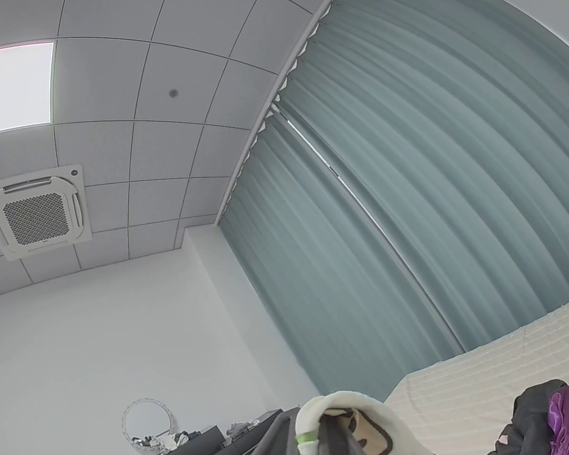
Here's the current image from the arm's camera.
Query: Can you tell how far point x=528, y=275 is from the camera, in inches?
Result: 38
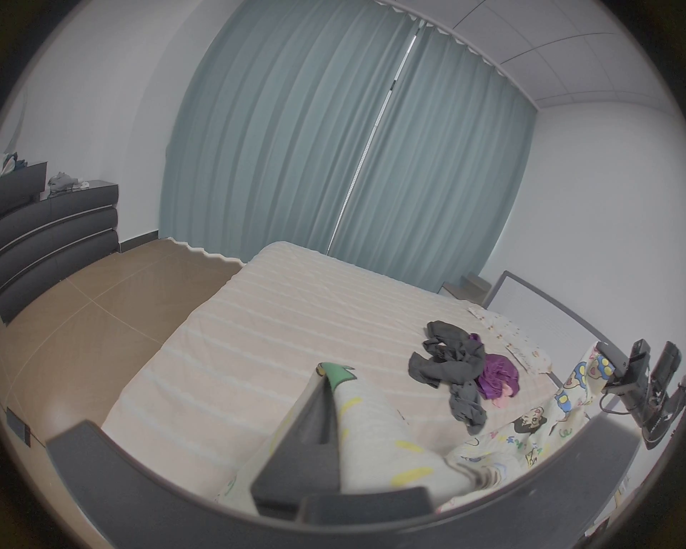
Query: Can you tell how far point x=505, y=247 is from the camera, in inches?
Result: 60
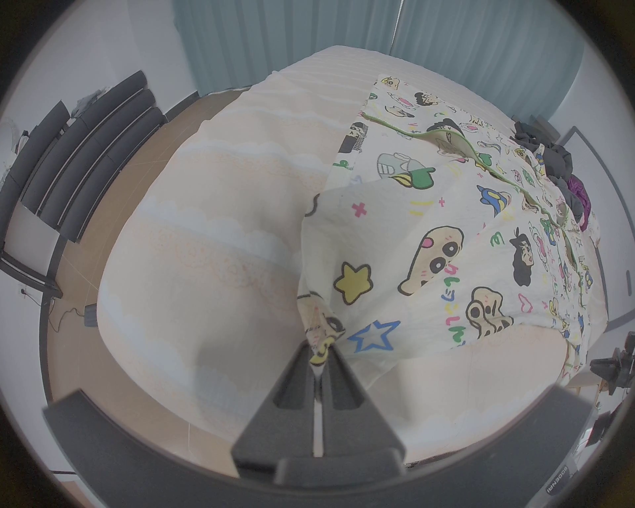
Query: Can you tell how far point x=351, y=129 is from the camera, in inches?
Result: 5
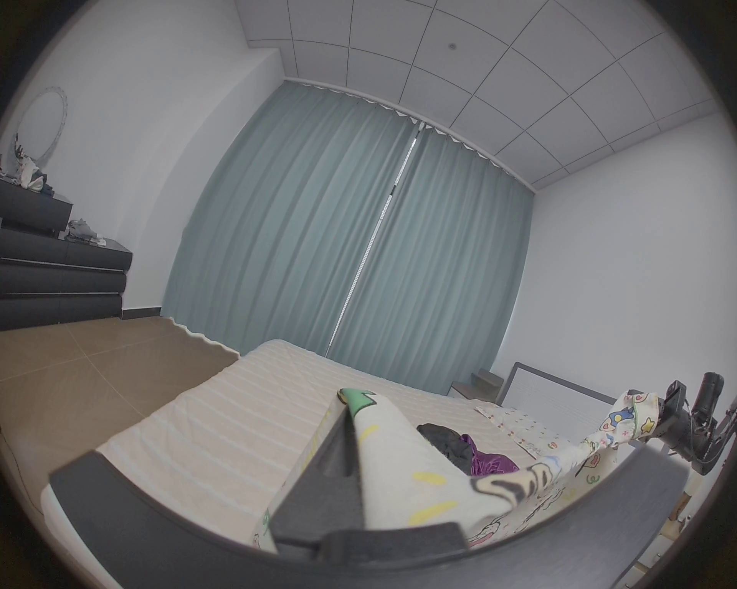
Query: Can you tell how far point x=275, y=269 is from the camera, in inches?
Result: 61
